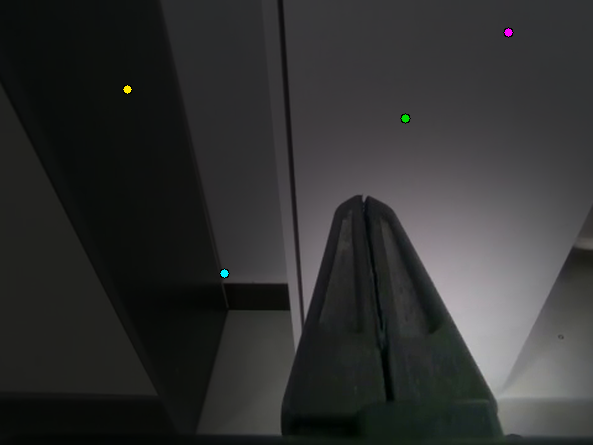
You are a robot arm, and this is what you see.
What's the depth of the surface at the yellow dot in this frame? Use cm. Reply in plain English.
From the lens, the surface at the yellow dot is about 46.8 centimetres away.

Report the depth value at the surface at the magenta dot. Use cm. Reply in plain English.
The estimated depth of the surface at the magenta dot from the camera is 26.0 centimetres.

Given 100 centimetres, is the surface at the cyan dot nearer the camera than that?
yes

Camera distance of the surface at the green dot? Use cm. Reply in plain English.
The camera's distance to the surface at the green dot comes out to 30.1 centimetres.

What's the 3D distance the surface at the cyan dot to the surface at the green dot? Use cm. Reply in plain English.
distance from the surface at the cyan dot to the surface at the green dot is roughly 60.4 centimetres

